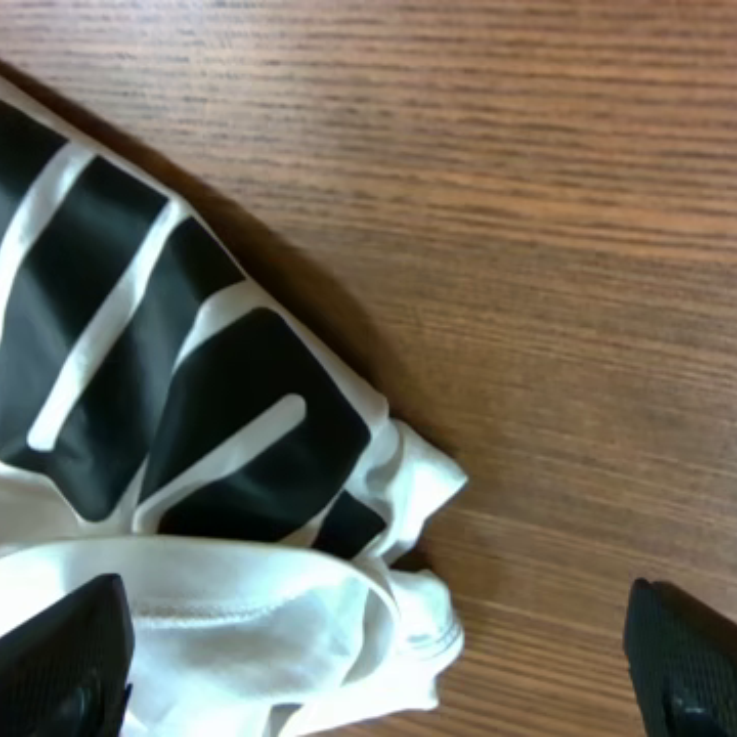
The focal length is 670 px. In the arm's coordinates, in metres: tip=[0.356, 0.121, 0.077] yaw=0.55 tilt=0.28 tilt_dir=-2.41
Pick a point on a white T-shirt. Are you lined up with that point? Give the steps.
White T-shirt: pixel (52, 412)
Going straight down, the gripper lands at: (488, 352)
Gap right in the image ≈ -0.104 m
Gap up in the image ≈ -0.013 m
Image right, in the arm's axes = (cos(yaw), sin(yaw)) = (cos(0.55), sin(0.55)) = (0.853, 0.523)
Image up, in the arm's axes = (-sin(yaw), cos(yaw)) = (-0.523, 0.853)
Move = gap right × image right + gap up × image up = -0.104 × (0.853, 0.523) + (-0.013) × (-0.523, 0.853) = (-0.082, -0.065) m
Target = tip + move = (0.356, 0.121) + (-0.082, -0.065) = (0.274, 0.056) m
Length of the move = √((-0.082)² + (-0.065)²) = 0.105 m
Lined up (within 0.02 m)? 0.105 ≥ 0.02, so no
